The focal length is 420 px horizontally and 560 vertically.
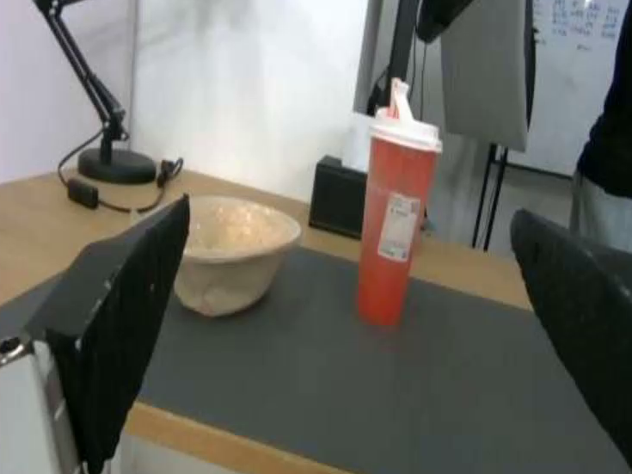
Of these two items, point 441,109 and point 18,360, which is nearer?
point 18,360

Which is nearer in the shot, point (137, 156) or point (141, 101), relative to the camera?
point (137, 156)

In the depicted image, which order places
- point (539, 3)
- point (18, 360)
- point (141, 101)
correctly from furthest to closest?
1. point (539, 3)
2. point (141, 101)
3. point (18, 360)

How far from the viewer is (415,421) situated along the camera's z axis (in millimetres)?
378

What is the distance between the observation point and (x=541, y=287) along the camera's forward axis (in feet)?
0.368

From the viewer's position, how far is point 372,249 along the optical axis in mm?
499

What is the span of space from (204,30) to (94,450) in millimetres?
967

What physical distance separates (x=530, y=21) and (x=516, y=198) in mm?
1371

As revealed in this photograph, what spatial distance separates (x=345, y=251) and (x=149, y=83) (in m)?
0.594

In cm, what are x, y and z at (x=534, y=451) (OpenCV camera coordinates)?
(19.6, 14.4, 37.5)

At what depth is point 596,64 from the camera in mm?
2597

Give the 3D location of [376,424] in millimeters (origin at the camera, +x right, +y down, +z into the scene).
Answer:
(52, 121, 363)

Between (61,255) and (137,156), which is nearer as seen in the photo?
(61,255)

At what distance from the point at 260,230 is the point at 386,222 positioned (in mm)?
173

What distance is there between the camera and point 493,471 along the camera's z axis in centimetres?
34.2

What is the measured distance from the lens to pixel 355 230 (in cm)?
79.6

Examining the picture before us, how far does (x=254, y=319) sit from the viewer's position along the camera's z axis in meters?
0.468

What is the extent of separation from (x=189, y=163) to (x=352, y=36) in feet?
1.446

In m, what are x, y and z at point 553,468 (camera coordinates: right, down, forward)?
(0.205, 0.150, 0.361)

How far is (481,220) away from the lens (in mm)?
2982

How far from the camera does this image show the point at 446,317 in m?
0.580

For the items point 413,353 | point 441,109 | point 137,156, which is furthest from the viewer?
point 441,109

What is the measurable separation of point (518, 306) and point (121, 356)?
69.5 cm
